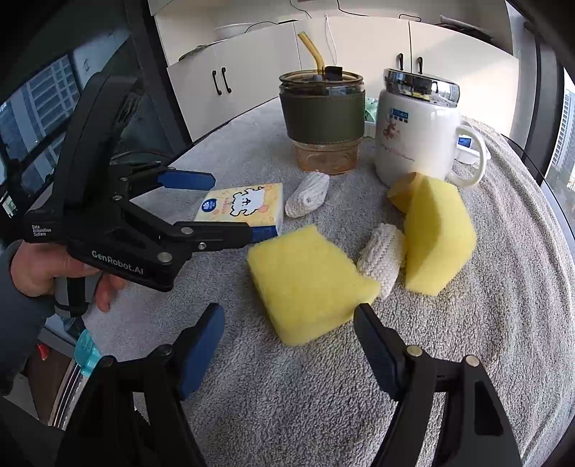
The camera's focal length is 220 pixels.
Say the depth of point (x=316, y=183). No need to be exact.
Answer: 19 cm.
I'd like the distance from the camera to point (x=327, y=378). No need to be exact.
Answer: 11 cm.
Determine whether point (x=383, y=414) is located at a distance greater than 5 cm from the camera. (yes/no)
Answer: Yes.
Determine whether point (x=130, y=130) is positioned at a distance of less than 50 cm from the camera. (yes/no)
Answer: No.
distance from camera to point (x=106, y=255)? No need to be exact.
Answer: 8 cm.
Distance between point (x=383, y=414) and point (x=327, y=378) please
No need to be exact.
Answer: 4 cm.
